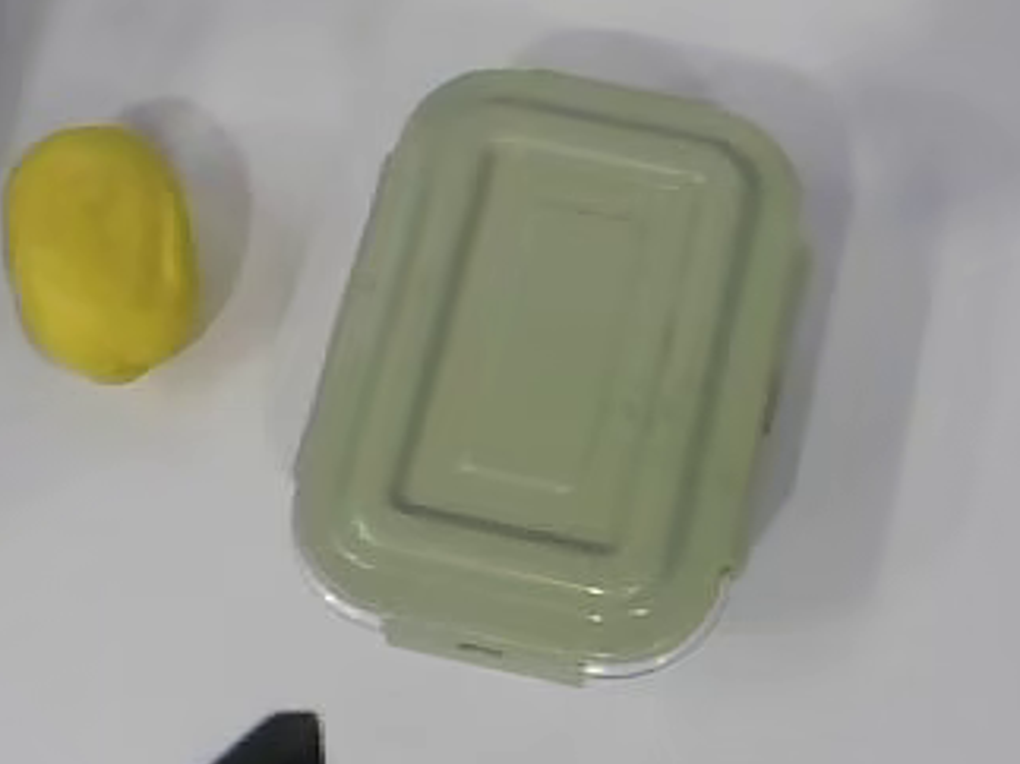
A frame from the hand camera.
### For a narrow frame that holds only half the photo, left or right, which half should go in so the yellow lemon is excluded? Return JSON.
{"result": "right"}

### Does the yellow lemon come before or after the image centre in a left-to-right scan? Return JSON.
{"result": "before"}

